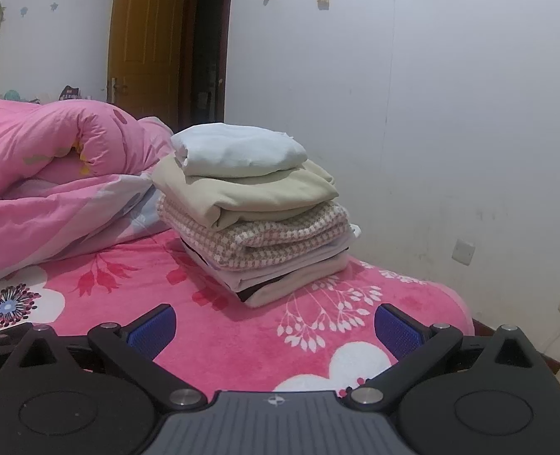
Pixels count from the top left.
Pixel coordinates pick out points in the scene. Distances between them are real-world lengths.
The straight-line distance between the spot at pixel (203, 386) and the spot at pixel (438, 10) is 132.0 centimeters.
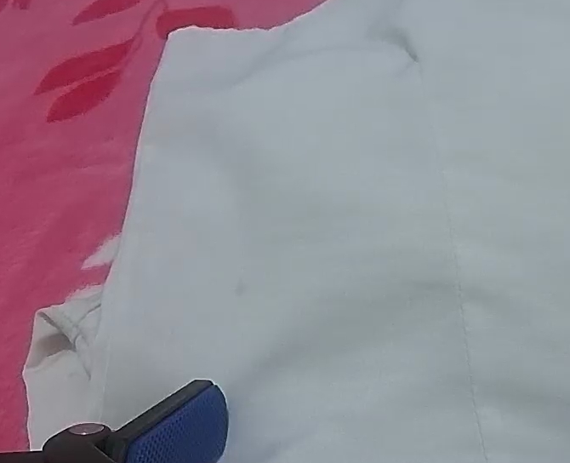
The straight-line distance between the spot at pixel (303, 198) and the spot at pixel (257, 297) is 3.4 centimeters.
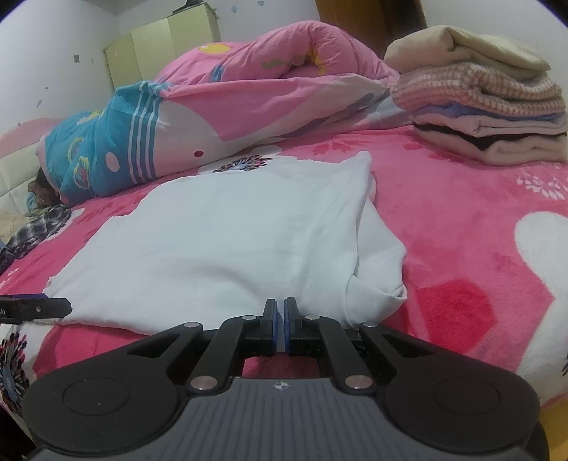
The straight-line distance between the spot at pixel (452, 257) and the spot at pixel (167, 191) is 32.9 centimeters.
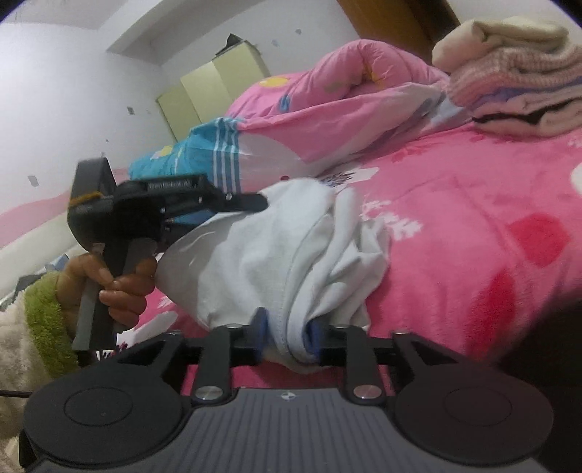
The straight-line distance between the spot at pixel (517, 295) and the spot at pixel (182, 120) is 258.7 centimeters.
